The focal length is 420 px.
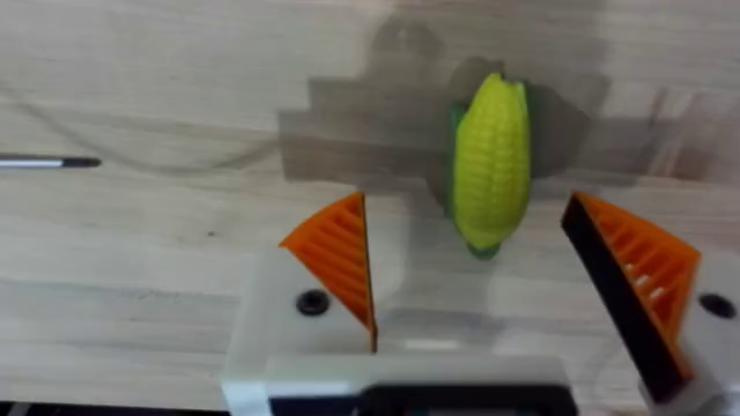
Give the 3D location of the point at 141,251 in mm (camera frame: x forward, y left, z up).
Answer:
(241, 129, -22)

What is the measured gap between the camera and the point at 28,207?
0.223 metres

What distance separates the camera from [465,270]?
24.8 cm

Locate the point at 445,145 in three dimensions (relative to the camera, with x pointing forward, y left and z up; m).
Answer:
(0.196, -0.037, 0.031)

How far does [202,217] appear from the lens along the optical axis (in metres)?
0.225

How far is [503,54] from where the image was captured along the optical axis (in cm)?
17.1

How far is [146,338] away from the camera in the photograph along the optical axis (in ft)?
0.958

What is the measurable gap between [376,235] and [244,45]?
0.114 meters

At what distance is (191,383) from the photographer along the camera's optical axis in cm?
32.9

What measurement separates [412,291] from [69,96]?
202 mm

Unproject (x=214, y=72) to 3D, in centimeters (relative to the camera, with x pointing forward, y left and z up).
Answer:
(17.8, 6.4, 5.9)

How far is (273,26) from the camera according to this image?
0.167 metres

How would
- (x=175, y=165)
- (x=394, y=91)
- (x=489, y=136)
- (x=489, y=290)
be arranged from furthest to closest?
(x=489, y=290) → (x=175, y=165) → (x=394, y=91) → (x=489, y=136)

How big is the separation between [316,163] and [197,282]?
0.378ft

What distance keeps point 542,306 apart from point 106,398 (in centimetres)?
34.7

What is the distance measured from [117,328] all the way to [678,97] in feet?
1.134

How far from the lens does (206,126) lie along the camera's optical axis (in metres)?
0.193

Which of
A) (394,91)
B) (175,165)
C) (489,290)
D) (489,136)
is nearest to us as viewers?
(489,136)

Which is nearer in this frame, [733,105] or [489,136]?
[489,136]

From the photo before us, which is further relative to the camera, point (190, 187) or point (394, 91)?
point (190, 187)

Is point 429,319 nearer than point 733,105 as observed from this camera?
No

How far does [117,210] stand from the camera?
224mm

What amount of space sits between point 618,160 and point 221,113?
0.610ft
